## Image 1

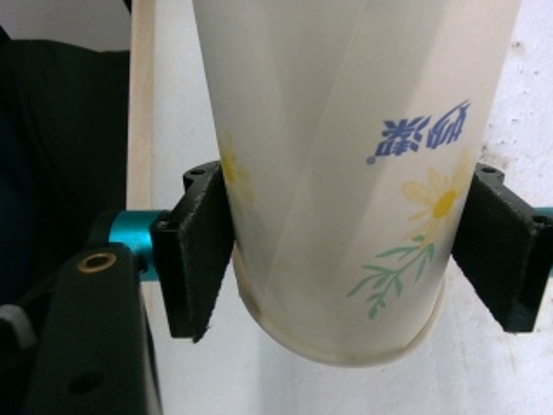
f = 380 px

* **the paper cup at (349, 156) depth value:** 0.06 m
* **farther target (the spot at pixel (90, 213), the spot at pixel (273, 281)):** The spot at pixel (90, 213)
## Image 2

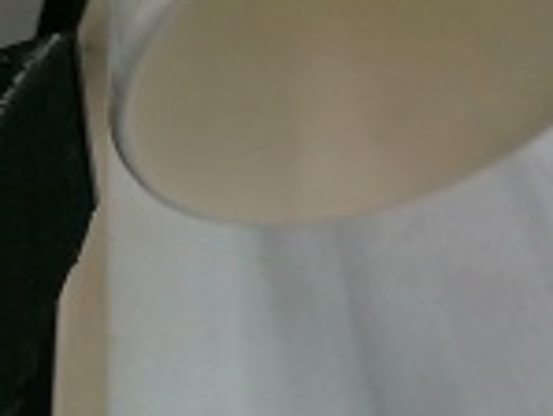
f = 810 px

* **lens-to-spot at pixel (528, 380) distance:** 0.20 m
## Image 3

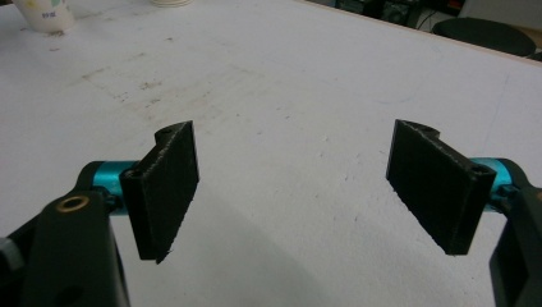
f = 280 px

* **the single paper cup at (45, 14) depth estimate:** 0.36 m
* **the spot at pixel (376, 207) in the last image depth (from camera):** 0.18 m
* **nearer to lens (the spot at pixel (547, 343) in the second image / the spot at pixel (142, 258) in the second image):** The spot at pixel (547, 343) in the second image
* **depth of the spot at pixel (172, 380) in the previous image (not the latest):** 0.21 m
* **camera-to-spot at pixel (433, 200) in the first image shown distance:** 0.07 m
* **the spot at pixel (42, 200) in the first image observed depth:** 0.30 m
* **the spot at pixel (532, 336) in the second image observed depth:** 0.21 m
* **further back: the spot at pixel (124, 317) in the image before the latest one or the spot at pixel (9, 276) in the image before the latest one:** The spot at pixel (124, 317) in the image before the latest one
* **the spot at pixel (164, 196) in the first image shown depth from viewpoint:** 0.19 m
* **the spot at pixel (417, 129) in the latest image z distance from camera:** 0.10 m
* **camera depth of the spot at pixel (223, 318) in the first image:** 0.17 m
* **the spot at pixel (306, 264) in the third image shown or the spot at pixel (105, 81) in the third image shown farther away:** The spot at pixel (105, 81) in the third image shown
